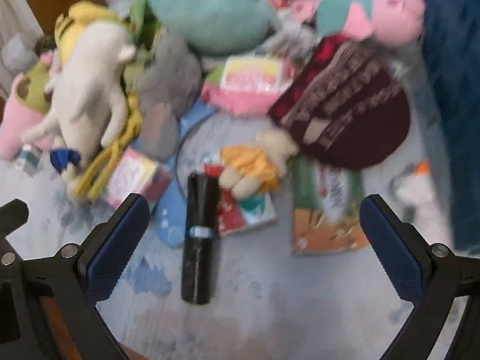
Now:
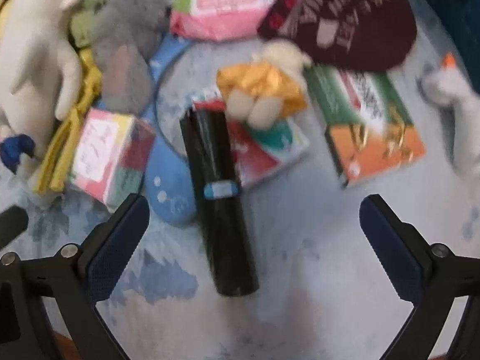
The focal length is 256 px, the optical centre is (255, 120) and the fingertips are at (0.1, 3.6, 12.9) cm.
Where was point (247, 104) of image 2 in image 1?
[234, 179]
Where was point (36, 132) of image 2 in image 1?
[83, 150]
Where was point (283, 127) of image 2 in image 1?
[260, 199]
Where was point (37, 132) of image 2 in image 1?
[84, 150]
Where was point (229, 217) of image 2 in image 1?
[201, 251]
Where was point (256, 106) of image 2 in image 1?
[240, 182]
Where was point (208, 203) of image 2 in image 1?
[190, 239]
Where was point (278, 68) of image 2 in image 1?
[267, 154]
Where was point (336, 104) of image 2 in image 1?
[306, 190]
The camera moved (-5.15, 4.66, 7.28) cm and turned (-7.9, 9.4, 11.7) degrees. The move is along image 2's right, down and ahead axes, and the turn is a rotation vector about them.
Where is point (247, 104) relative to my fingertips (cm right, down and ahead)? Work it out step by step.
Match in image 1: (234, 179)
Lens distortion: small
Without the rotation = (234, 179) rotated by (7.9, -9.4, -11.7) degrees = (201, 151)
Parallax in y = 151 - 104 = 47 px
Pixels from centre = 151 - 120 = 31 px
Depth = (focal length * move down - pixels from centre * move ahead) / parallax = (256 * 4.66 - 31 * 7.28) / 47 = (1192.96 - 225.68) / 47 = 967.28 / 47 = 20.6 cm
Right of the camera = (x - centre x) * depth / focal length = (247 - 255) * 20.6 / 256 = -0.6 cm
Down from the camera = (y - centre y) * depth / focal length = (104 - 120) * 20.6 / 256 = -1.3 cm
Offset = (right, down, depth) - fingertips = (-0.6, -1.3, 20.6) - (0.1, 3.6, 12.9) = (-0.7, -4.9, 7.7) cm
If I closed now, would that point be between the fingertips? no
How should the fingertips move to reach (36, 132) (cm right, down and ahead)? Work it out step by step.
Match in image 1: (83, 150)
Lens distortion: too large to triangulate
Estimated depth ~ 20.7 cm
Right of the camera ~ -24.4 cm
Down from the camera ~ 1.3 cm
Offset = (right, down, depth) - fingertips = (-24.4, 1.3, 20.7) - (0.1, 3.6, 12.9) = (-24.5, -2.3, 7.8) cm
If I closed now, would that point be between the fingertips? no
